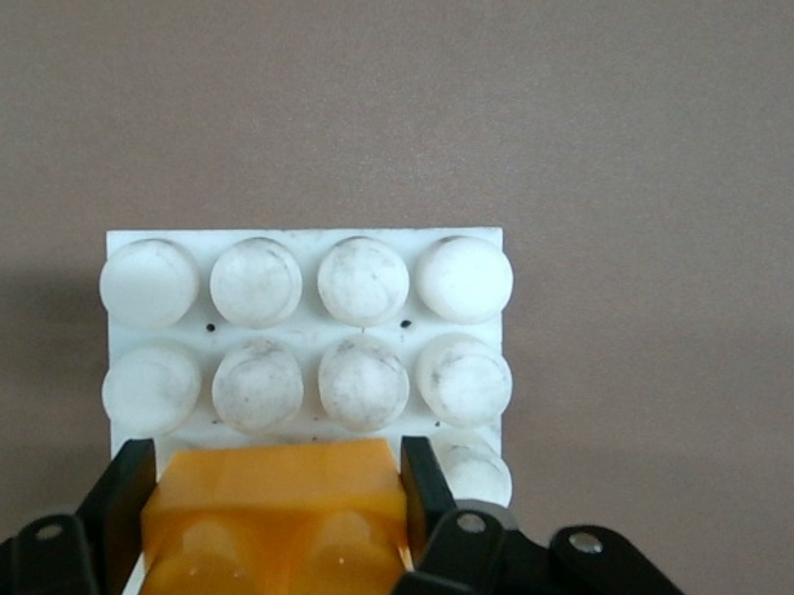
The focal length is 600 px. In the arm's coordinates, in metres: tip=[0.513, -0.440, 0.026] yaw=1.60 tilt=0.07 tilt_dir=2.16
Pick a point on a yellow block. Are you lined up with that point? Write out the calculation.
Yellow block: at (273, 517)
Going straight down, the gripper lands at: (278, 463)
Error right in the image ≈ -0.001 m
Error up in the image ≈ -0.003 m
Image right, in the arm's axes = (cos(yaw), sin(yaw)) = (cos(1.60), sin(1.60)) = (-0.029, 1.000)
Image up, in the arm's axes = (-sin(yaw), cos(yaw)) = (-1.000, -0.029)
Move = error right × image right + error up × image up = -0.001 × (-0.029, 1.000) + (-0.003) × (-1.000, -0.029) = (0.003, -0.001) m
Goal = tip + move = (0.513, -0.440) + (0.003, -0.001) = (0.516, -0.441) m
Length of the move = √(0.003² + (-0.001)²) = 0.003 m
Lined up (within 0.02 m)? 0.003 < 0.02, so yes
